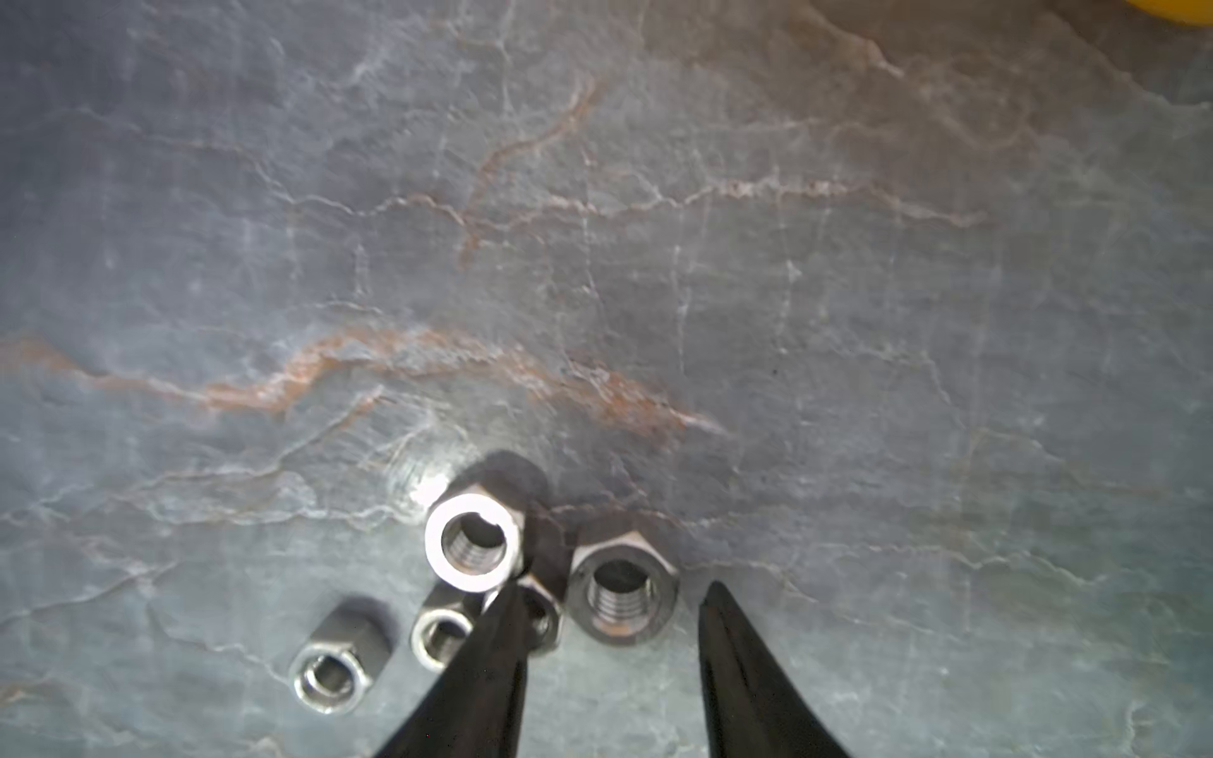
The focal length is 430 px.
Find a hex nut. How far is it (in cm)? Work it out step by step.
Location: (448, 614)
Opposite edges: (422, 665), (460, 590)
Apparent size = √((460 − 422)² + (665 − 590)²) = 84 px
Physical size ≈ 1.9 cm
Distance from the camera = focal length × physical size ÷ apparent size = 430 × 1.9 ÷ 84 = 9.7 cm
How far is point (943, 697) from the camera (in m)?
0.11
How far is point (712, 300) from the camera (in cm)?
9.2
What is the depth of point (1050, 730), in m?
0.11
